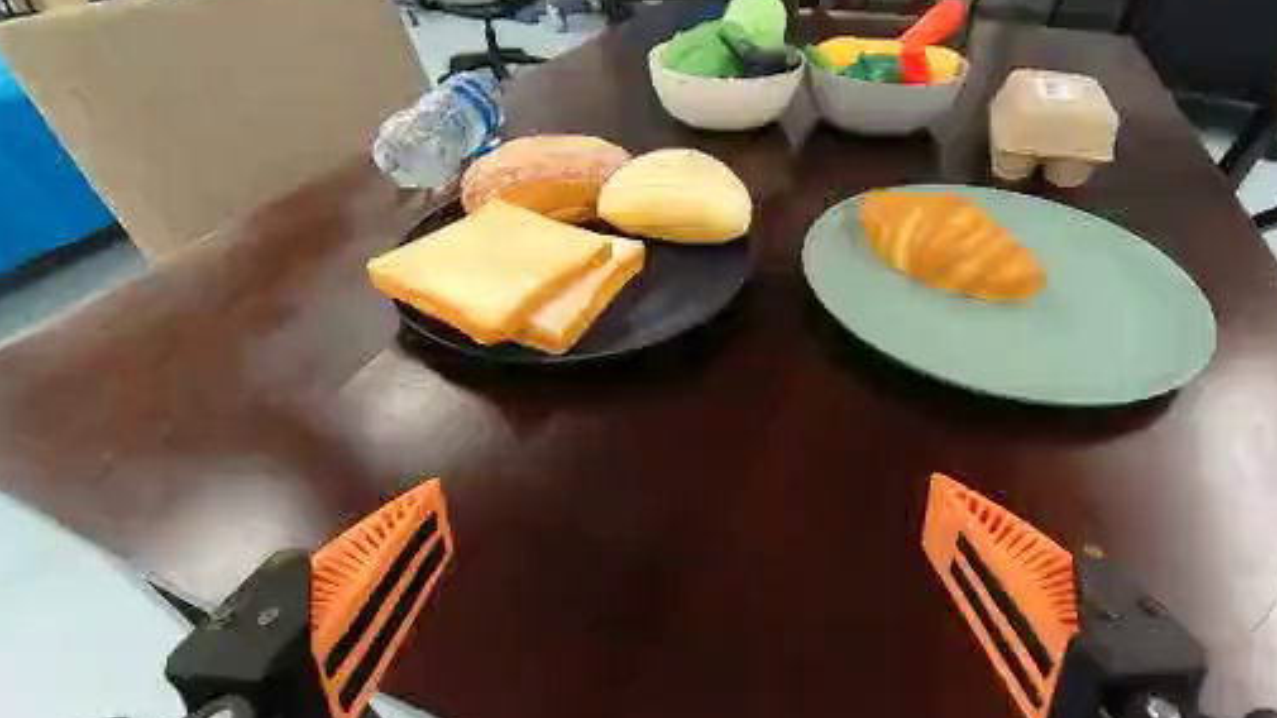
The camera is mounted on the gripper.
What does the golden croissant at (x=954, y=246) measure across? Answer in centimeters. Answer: 6.7 centimeters.
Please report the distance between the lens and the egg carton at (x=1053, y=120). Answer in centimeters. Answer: 51.6 centimeters.
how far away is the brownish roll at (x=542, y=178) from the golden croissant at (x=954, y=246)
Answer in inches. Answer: 11.8 inches.
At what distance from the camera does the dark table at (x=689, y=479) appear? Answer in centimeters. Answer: 29.8 centimeters.
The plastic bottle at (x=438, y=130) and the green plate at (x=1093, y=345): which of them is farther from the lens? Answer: The plastic bottle.
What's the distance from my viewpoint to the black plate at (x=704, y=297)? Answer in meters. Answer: 0.405 meters.
